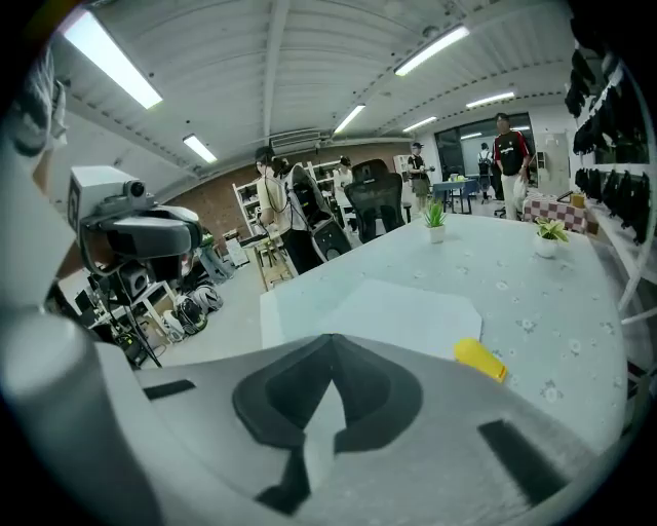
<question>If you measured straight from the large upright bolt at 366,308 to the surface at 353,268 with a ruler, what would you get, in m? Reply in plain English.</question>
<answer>I don't see the large upright bolt anywhere in the frame.</answer>
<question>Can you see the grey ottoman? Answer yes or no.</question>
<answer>No.</answer>
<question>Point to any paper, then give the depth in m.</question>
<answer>400,312, 0.22 meters</answer>
